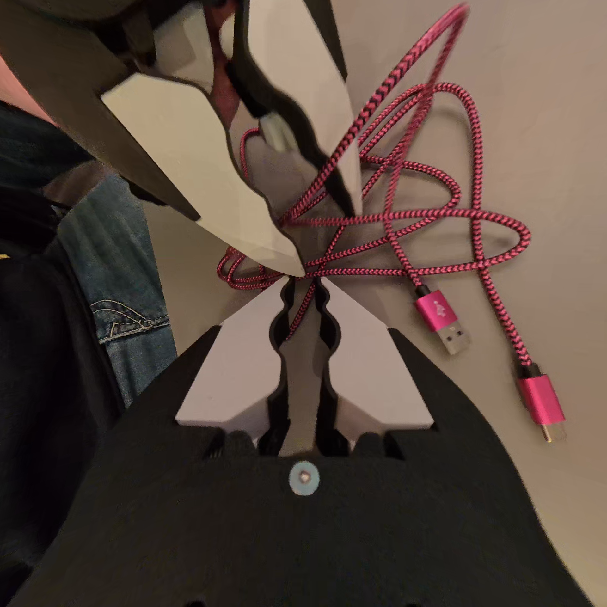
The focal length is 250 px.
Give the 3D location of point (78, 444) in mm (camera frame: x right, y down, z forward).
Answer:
(-191, 120, 217)

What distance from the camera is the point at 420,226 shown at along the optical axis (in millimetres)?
131

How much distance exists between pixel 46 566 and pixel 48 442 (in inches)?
9.45

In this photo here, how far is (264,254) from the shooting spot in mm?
113

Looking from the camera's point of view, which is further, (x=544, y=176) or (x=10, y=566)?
(x=10, y=566)

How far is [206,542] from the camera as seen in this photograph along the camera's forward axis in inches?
1.64

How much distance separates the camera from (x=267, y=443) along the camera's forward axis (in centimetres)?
16.1

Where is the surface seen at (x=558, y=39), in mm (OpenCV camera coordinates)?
(117, -121, 116)

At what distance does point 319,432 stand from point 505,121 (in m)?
0.186

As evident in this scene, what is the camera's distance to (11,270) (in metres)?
0.265

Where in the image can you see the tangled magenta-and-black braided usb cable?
(427, 226)

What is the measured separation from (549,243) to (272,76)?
0.130 m

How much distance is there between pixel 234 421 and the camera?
64 mm

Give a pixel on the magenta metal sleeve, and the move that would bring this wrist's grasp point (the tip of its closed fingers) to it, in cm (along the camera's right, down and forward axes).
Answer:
(440,318), offset (6.3, 2.2, -3.5)

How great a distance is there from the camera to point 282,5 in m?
0.084

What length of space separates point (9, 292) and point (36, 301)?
0.021 metres

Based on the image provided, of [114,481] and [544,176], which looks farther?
[544,176]

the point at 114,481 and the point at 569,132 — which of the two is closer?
the point at 114,481

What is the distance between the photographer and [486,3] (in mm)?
133
